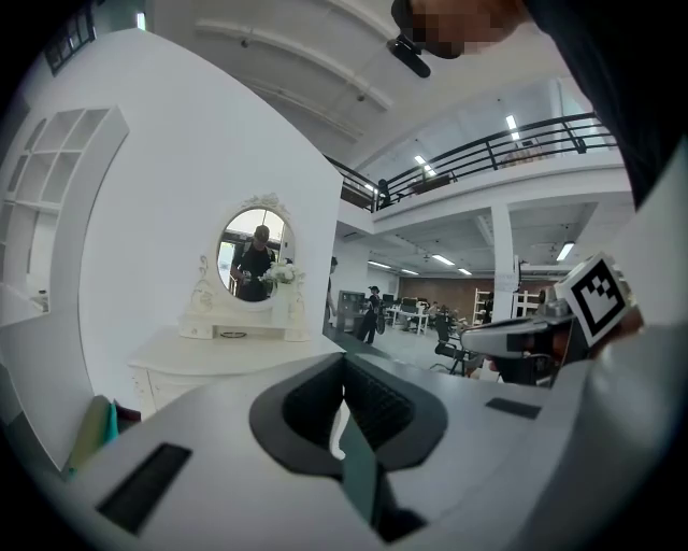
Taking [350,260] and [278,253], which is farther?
[350,260]

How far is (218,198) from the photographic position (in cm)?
72.1

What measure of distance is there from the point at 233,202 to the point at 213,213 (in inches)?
5.03

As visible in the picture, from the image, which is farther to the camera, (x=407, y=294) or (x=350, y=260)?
(x=407, y=294)

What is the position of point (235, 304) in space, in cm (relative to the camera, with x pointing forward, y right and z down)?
(78.6, -58.4, 15.5)

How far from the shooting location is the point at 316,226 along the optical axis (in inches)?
42.22

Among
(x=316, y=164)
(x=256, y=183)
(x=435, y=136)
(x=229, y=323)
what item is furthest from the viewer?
(x=435, y=136)

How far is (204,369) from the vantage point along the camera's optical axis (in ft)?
1.337

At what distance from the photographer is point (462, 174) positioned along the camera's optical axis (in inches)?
83.67

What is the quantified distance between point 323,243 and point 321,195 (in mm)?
362

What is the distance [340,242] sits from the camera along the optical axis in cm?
415.9

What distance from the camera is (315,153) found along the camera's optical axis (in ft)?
3.519

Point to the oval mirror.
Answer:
(252,252)

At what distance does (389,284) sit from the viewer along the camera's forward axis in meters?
5.181

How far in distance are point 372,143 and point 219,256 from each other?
4.812 metres

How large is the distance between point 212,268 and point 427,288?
6.046m

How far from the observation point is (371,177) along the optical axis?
16.374ft

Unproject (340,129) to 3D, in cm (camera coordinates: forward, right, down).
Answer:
(386.1, -8.7, -433.4)
